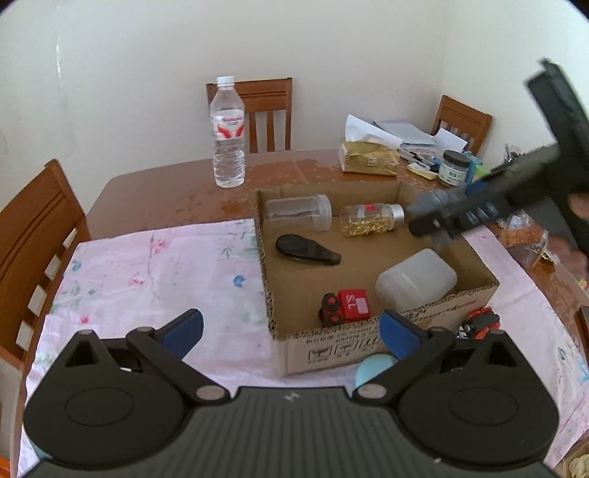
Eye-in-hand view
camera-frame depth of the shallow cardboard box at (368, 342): 9 in
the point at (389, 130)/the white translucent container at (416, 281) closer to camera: the white translucent container at (416, 281)
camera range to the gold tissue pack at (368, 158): 22 in
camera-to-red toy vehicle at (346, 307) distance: 10 in
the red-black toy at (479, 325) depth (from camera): 9 in
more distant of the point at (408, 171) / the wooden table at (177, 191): the point at (408, 171)
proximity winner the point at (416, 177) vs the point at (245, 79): the point at (416, 177)
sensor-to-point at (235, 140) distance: 19 in
